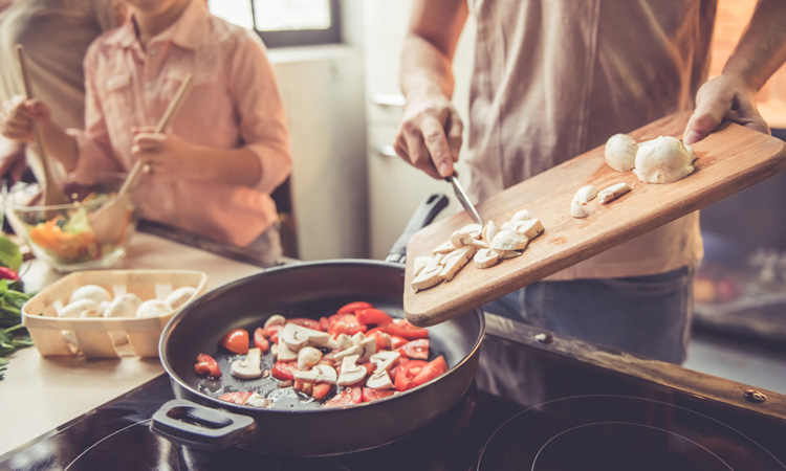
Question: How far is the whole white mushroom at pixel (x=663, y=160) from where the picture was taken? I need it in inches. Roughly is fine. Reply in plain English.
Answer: The depth of the whole white mushroom at pixel (x=663, y=160) is 27 inches.

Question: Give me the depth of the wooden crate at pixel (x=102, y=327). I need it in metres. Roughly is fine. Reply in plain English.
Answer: The camera sees the wooden crate at pixel (x=102, y=327) at a depth of 0.81 metres.

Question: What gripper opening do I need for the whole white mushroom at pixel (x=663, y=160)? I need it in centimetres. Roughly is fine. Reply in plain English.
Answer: A grasp on the whole white mushroom at pixel (x=663, y=160) requires a jaw opening of about 6 centimetres.

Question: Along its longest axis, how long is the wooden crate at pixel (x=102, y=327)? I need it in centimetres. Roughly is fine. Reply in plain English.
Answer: A ruler laid along the wooden crate at pixel (x=102, y=327) would read about 20 centimetres.

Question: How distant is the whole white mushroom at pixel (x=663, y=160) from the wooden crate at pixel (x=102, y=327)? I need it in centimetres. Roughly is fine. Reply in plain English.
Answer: Going straight from the wooden crate at pixel (x=102, y=327) to the whole white mushroom at pixel (x=663, y=160) covers 60 centimetres.

